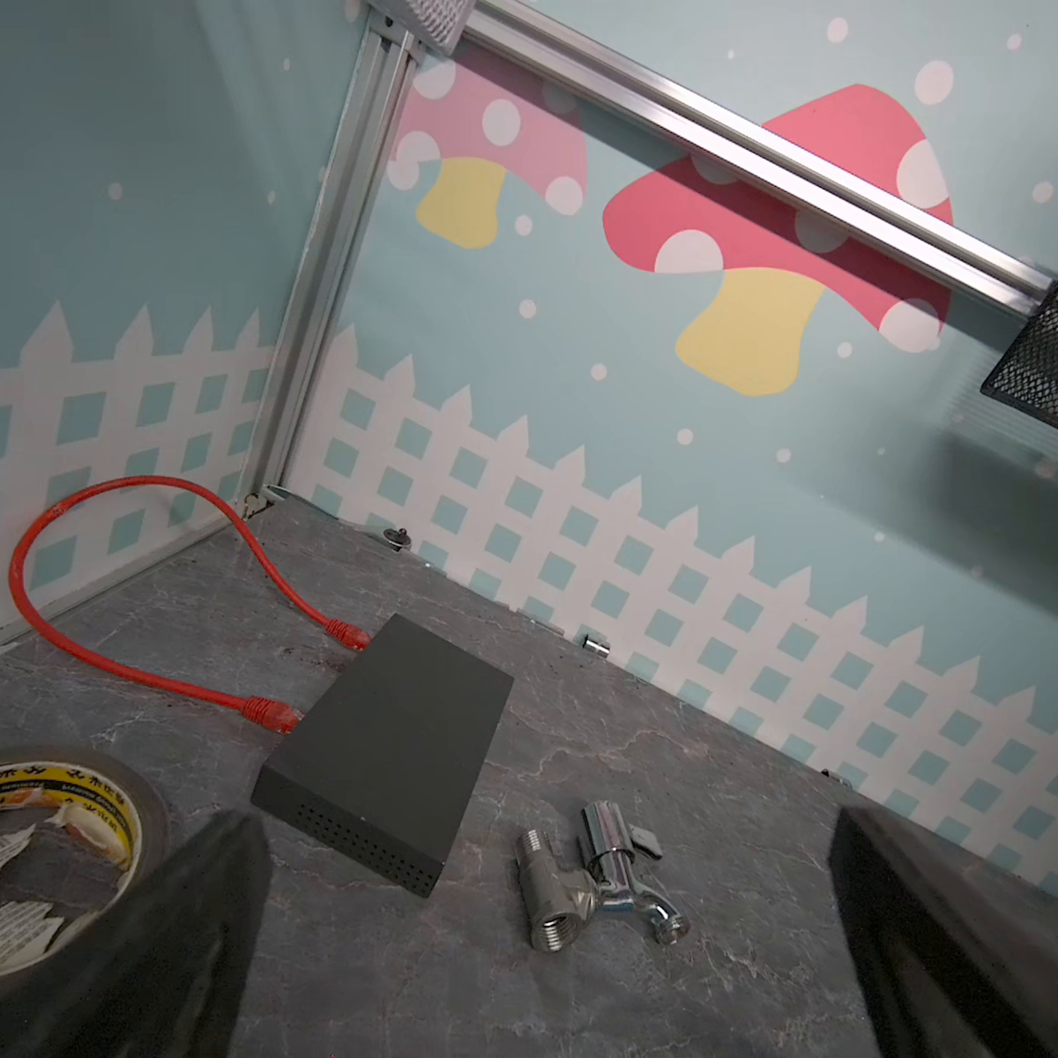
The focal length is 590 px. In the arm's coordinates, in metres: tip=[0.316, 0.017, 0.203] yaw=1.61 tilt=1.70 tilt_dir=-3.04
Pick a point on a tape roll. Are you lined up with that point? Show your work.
Tape roll: pixel (47, 786)
Where the gripper would land if lowered vertically: below the image
Error right in the image ≈ -0.147 m
Error up in the image ≈ 0.125 m
Image right, in the arm's axes = (cos(yaw), sin(yaw)) = (cos(1.61), sin(1.61)) = (-0.039, 0.999)
Image up, in the arm's axes = (-sin(yaw), cos(yaw)) = (-0.999, -0.039)
Move = error right * image right + error up * image up = -0.147 * (-0.039, 0.999) + 0.125 * (-0.999, -0.039) = (-0.119, -0.152) m
Goal = tip + move = (0.316, 0.017) + (-0.119, -0.152) = (0.197, -0.135) m
Length of the move = sqrt((-0.119)^2 + (-0.152)^2) = 0.193 m
Lined up (within 0.02 m)? 0.193 >= 0.02, so no
